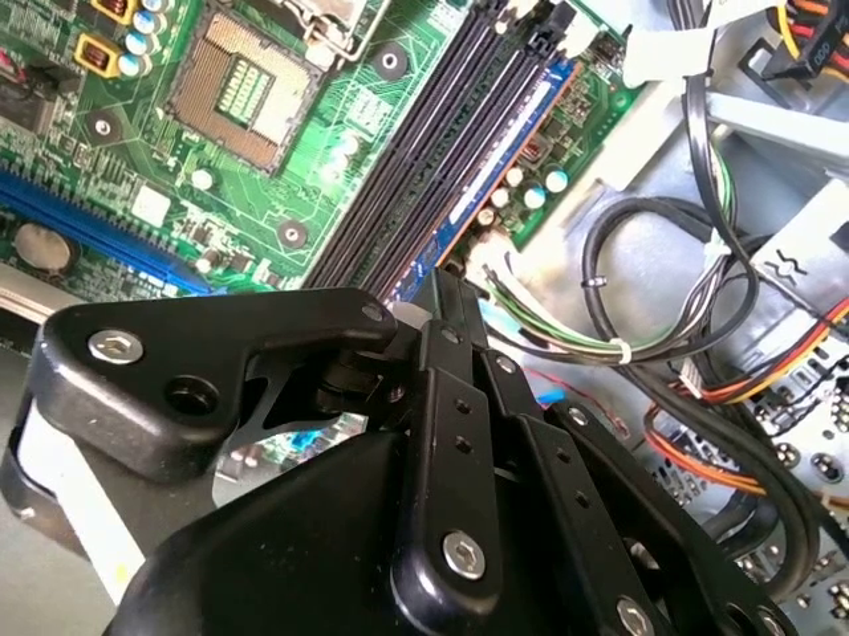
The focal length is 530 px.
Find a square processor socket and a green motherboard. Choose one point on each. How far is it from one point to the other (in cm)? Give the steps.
Square processor socket: at (243, 92), depth ≈ 18.4 cm
Green motherboard: at (207, 131), depth ≈ 18.8 cm
Offset across the image ≈ 1.9 cm
Depth offset = 18.8 - 18.4 = 0.4 cm
Straight-line distance = sqrt(offset across the image^2 + depth offset^2) = sqrt(1.9^2 + 0.4^2) = 1.9 cm
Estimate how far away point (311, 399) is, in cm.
10.5
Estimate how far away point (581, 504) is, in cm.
8.4
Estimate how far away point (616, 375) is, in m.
0.266
